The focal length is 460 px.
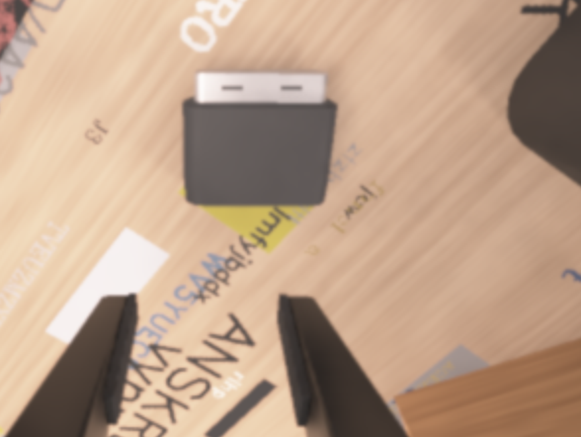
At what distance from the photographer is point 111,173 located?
12.4 cm

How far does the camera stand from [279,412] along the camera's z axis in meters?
0.177

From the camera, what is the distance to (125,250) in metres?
0.136

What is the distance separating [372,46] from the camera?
0.398ft

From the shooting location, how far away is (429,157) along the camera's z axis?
0.456 ft

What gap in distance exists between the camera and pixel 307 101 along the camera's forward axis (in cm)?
11.5

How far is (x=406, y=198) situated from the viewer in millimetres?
144

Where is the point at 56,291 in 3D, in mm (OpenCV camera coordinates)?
(-74, 23, 139)

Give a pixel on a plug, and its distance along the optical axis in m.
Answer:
(257, 137), 0.114 m

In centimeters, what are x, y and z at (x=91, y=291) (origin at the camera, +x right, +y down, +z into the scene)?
(-6.3, 2.3, 14.1)

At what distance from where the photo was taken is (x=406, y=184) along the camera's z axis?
0.142 metres
